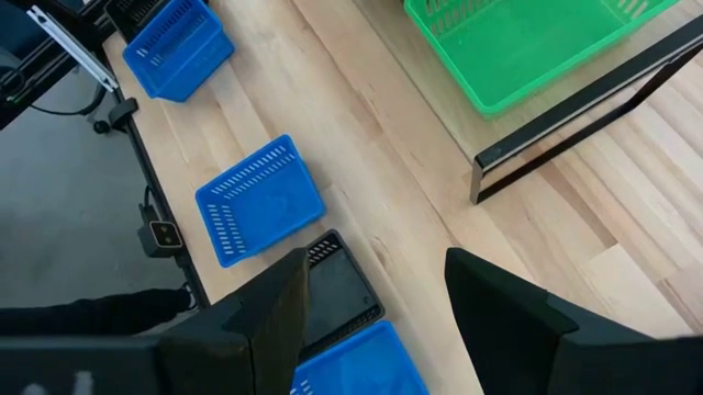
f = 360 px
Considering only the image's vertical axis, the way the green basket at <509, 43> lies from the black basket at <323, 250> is up.
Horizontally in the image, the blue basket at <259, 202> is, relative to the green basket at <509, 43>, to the left.
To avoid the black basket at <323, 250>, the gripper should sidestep right.
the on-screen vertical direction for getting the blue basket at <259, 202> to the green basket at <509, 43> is up
